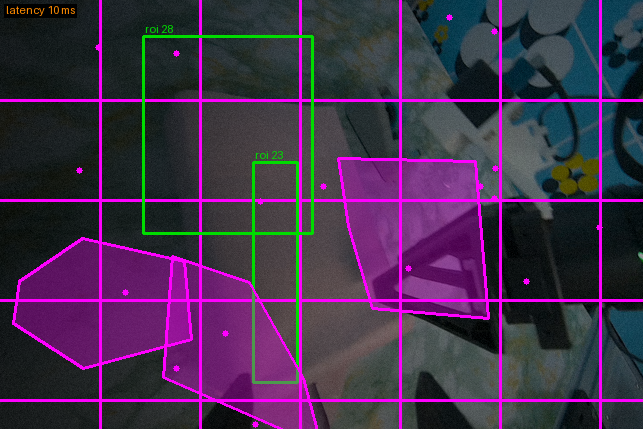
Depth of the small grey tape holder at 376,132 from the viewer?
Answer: 38.0 centimeters
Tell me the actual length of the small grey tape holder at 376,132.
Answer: 10.9 centimeters
